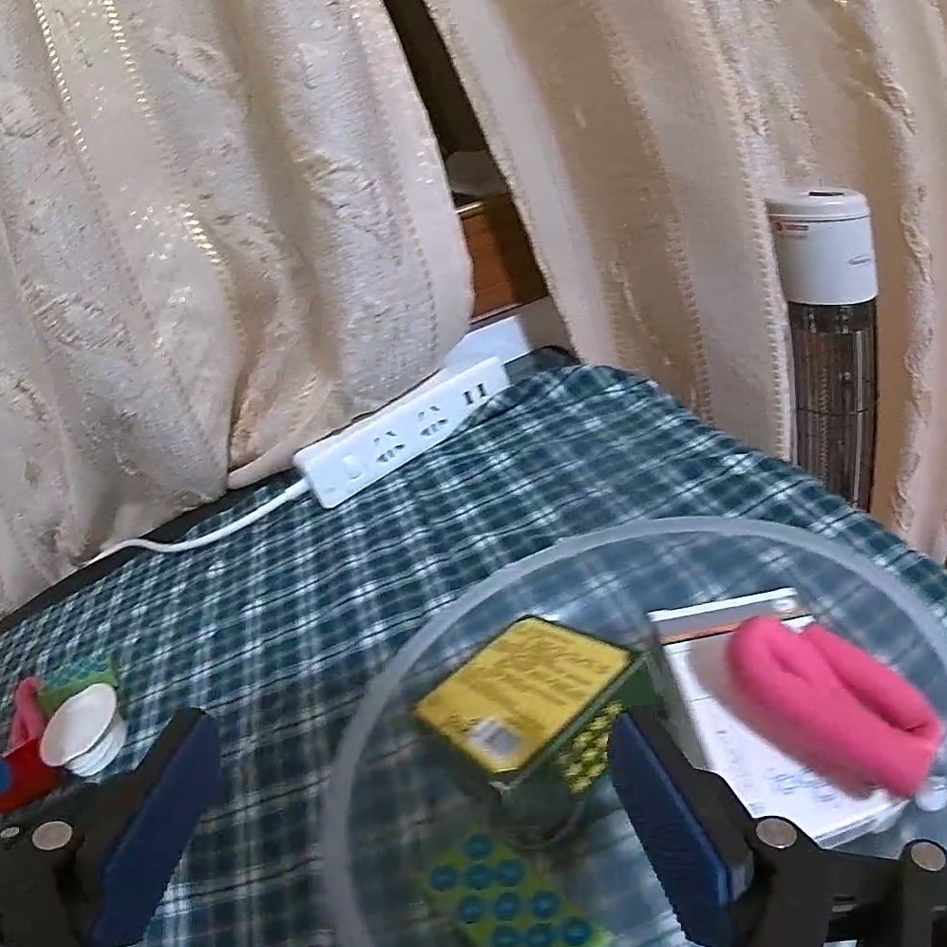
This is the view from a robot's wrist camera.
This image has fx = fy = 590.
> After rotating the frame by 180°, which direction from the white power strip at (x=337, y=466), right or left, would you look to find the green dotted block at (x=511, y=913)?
left
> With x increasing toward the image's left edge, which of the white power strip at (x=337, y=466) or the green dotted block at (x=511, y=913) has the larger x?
the white power strip
